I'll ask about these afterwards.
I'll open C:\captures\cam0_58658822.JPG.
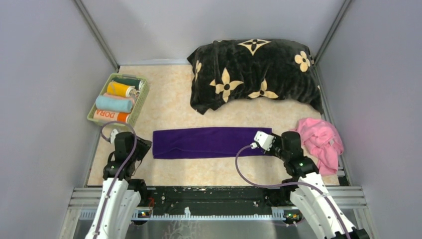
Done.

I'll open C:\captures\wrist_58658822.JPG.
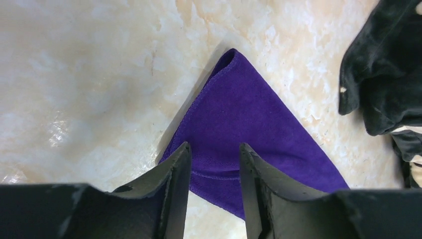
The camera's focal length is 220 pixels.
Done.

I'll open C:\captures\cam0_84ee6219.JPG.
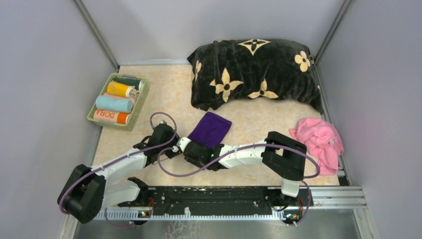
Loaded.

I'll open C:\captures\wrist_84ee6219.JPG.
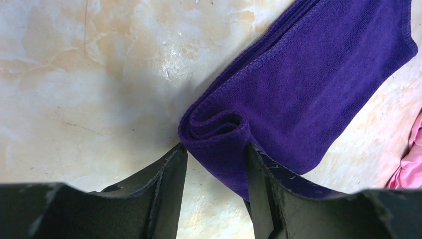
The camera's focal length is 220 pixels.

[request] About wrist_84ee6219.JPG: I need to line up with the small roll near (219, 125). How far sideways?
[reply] I'd say 0.3 cm to the right.
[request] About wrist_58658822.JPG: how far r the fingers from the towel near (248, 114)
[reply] About 11.1 cm straight-line.
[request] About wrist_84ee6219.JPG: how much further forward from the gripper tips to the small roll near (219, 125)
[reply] Around 0.9 cm forward.
